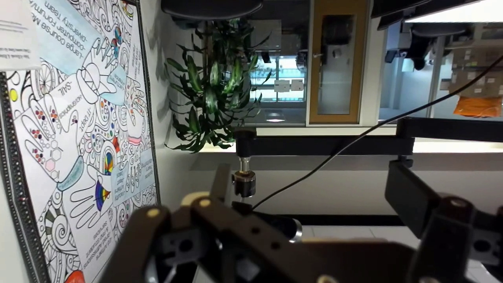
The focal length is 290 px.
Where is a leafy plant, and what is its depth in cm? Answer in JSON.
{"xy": [213, 85], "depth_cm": 225.8}
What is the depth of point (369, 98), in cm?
475.8
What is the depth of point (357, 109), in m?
4.822
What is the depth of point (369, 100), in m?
4.764
